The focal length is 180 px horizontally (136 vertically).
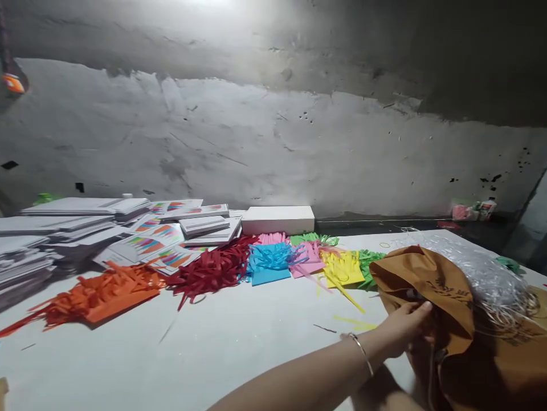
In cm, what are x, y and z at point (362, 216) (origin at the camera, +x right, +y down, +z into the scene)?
(59.7, 10.2, 111.6)

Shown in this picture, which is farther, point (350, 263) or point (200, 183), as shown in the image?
point (200, 183)

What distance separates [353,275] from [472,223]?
1266mm

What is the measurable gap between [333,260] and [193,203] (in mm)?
860

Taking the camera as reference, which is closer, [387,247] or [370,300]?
[370,300]

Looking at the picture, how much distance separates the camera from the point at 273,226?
37.63 inches

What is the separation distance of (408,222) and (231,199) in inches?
46.22

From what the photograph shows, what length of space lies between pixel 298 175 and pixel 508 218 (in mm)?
1697

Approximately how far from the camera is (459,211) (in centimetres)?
93.0

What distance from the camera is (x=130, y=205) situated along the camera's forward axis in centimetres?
102.8

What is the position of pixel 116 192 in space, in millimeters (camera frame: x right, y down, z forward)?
(-793, -96, 1267)

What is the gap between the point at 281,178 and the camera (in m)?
1.06

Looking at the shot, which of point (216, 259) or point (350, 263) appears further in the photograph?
point (216, 259)

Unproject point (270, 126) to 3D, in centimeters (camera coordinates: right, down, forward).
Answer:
(-0.8, -52.6, 95.1)

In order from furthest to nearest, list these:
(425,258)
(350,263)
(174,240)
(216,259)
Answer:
(174,240) > (216,259) > (350,263) > (425,258)

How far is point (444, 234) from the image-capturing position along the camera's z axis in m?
0.77

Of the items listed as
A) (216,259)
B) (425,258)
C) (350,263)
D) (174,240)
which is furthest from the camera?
(174,240)

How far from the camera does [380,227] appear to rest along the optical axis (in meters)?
0.96

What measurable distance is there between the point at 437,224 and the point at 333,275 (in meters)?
1.02

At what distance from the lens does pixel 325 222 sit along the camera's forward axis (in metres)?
1.15

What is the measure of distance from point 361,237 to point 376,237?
0.286 feet

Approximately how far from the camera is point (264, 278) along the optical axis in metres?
0.64

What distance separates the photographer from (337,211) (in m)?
1.12
